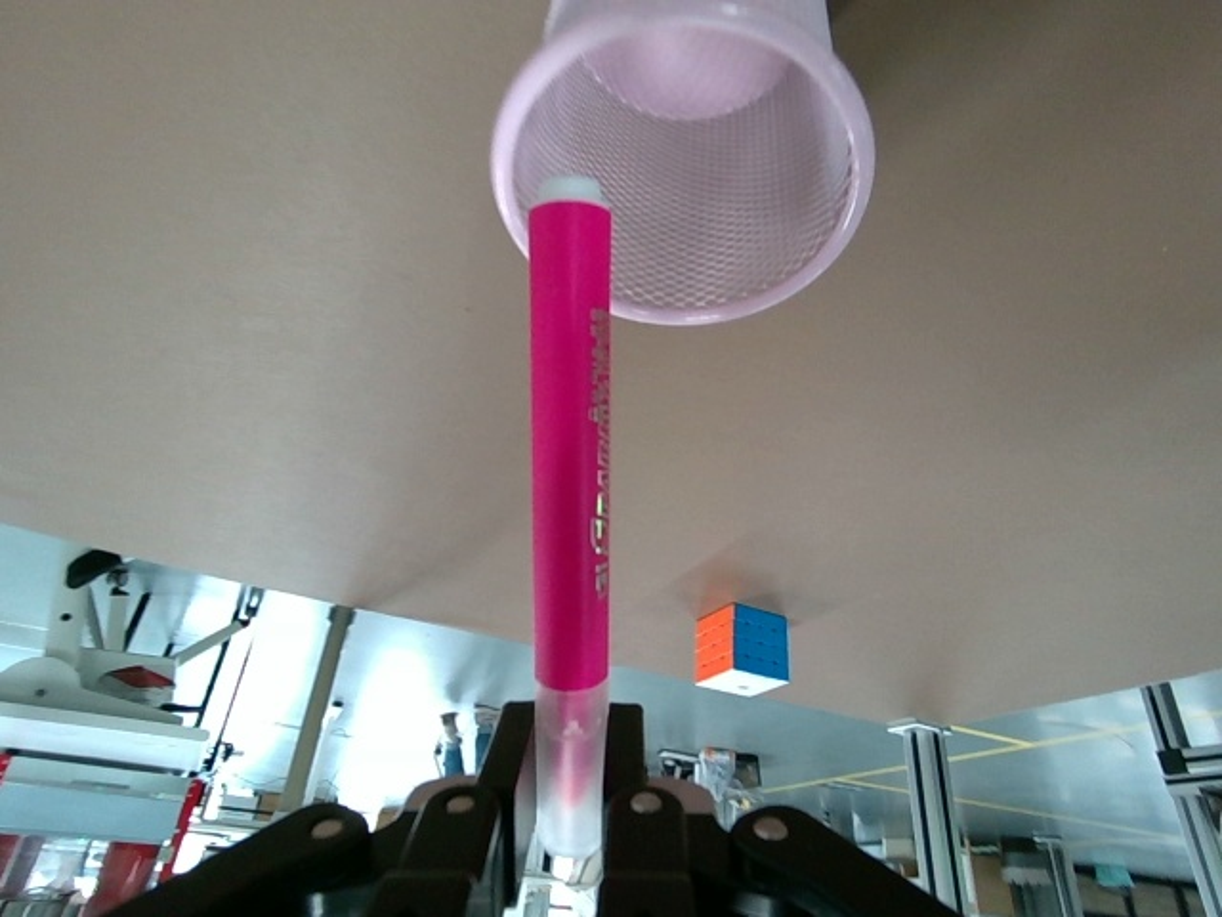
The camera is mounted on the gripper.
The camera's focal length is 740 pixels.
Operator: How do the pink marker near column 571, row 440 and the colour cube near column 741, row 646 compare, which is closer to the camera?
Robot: the pink marker
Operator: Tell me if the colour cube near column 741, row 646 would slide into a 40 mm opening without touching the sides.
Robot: no
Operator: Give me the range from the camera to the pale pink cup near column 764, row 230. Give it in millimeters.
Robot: 223 mm
